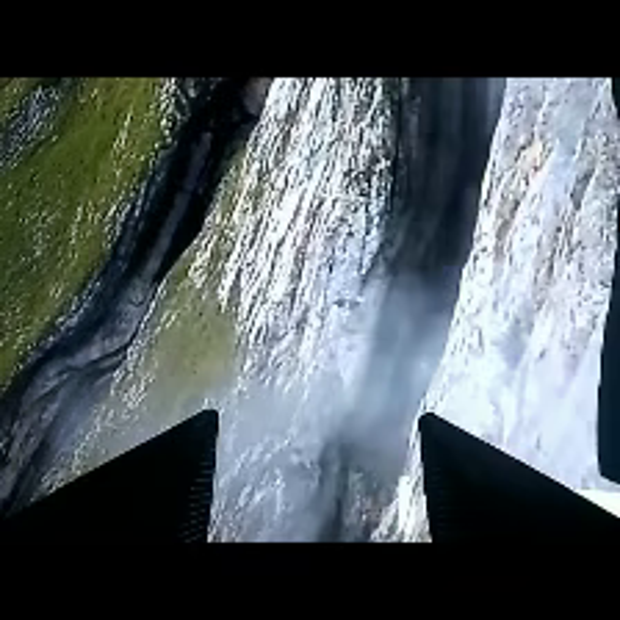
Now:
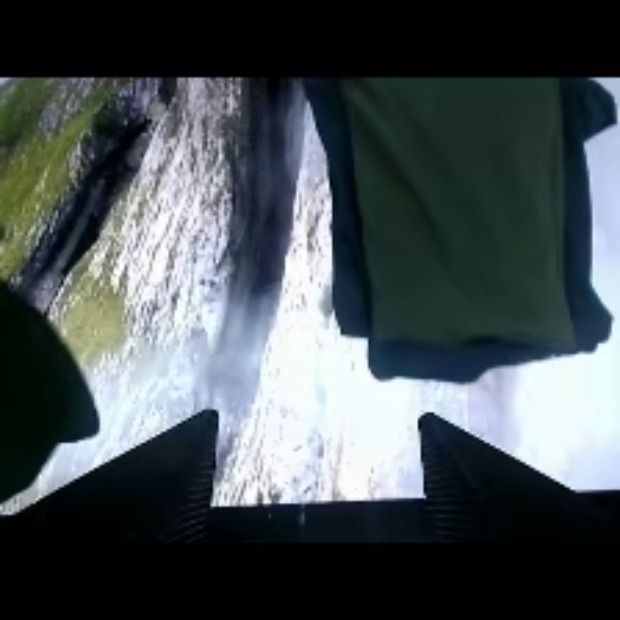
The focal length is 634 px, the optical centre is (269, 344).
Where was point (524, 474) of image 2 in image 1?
on the gripper
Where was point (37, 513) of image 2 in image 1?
on the gripper
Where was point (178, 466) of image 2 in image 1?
on the gripper
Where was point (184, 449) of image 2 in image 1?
on the gripper
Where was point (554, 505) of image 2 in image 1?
on the gripper
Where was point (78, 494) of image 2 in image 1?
on the gripper
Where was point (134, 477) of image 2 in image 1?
on the gripper
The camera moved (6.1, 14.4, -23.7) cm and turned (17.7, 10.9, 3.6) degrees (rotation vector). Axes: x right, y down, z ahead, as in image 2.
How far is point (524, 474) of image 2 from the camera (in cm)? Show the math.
In image 1: it moves with the camera, so can't triangulate
Estimated depth ≈ 13.1 cm
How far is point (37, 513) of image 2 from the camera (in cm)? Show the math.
In image 1: it moves with the camera, so can't triangulate
Estimated depth ≈ 11.4 cm
